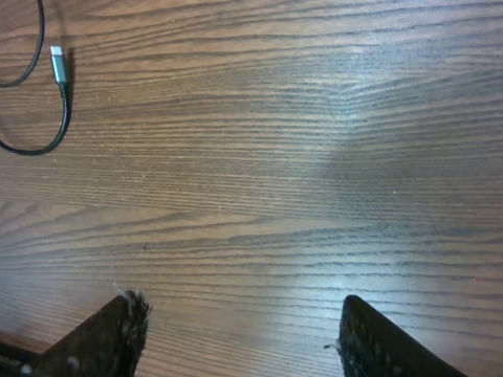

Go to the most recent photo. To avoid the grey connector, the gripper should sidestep right.
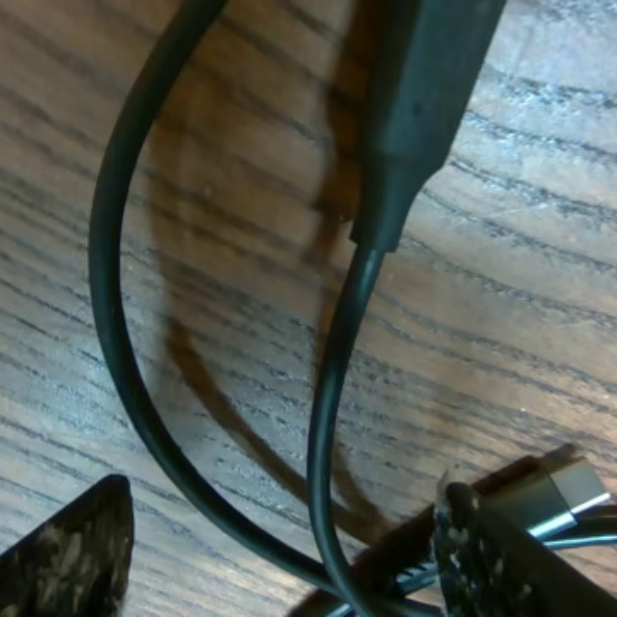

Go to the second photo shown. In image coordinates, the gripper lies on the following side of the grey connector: left.
